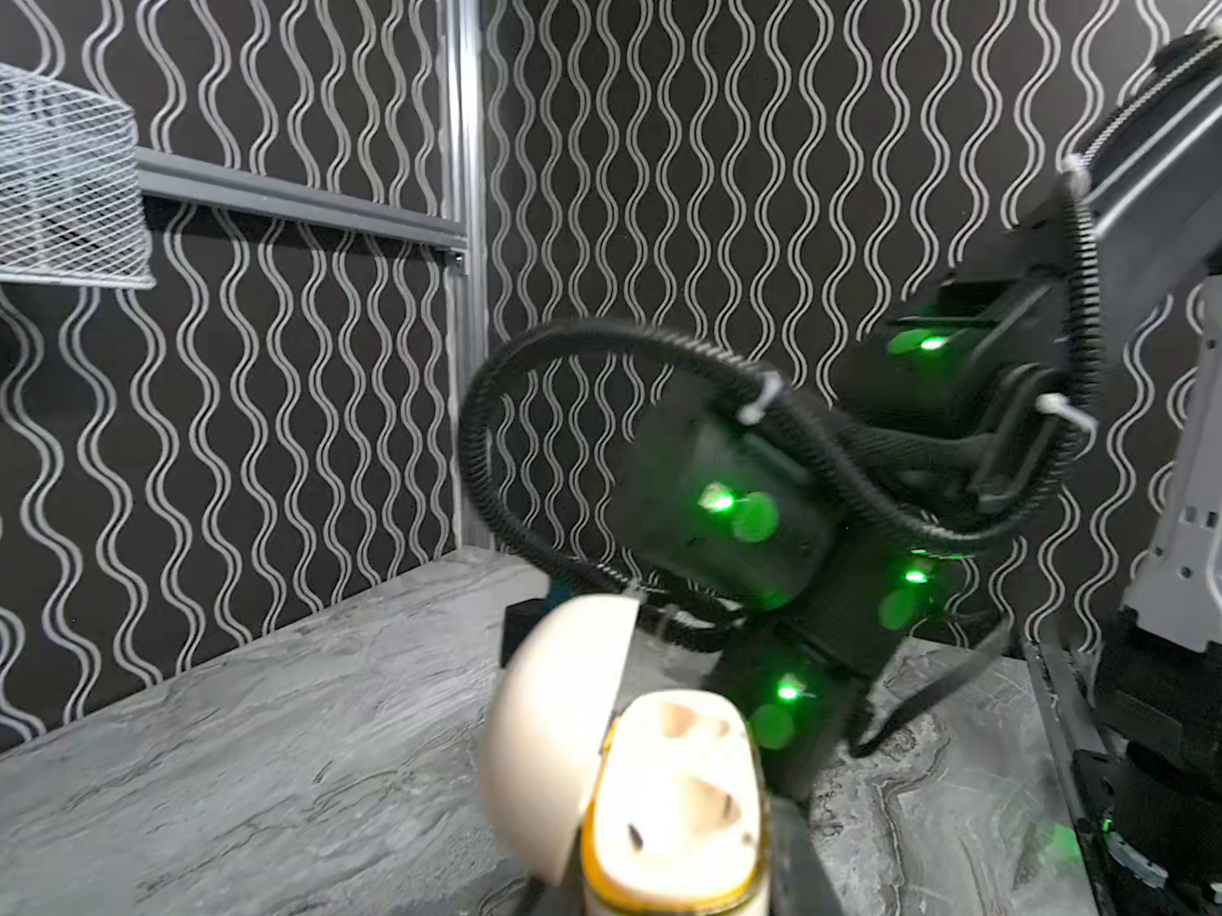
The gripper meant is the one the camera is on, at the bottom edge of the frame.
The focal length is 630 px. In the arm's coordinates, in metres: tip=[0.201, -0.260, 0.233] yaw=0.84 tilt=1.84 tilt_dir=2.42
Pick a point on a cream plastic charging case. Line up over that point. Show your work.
Cream plastic charging case: pixel (661, 790)
Going straight down, the gripper lands: below the image
Error right in the image ~ -0.003 m
Error up in the image ~ -0.020 m, ignoring height (the point only appears above the landing spot because of the viewpoint)
Image right, in the arm's axes = (cos(yaw), sin(yaw)) = (cos(0.84), sin(0.84)) = (0.667, 0.745)
Image up, in the arm's axes = (-sin(yaw), cos(yaw)) = (-0.745, 0.667)
Move = error right * image right + error up * image up = -0.003 * (0.667, 0.745) + (-0.020) * (-0.745, 0.667) = (0.013, -0.016) m
Goal = tip + move = (0.201, -0.260) + (0.013, -0.016) = (0.214, -0.276) m
Length of the move = sqrt(0.013**2 + (-0.016)**2) = 0.021 m
Lined up before the move (within 0.02 m)? 0.021 >= 0.02, so no
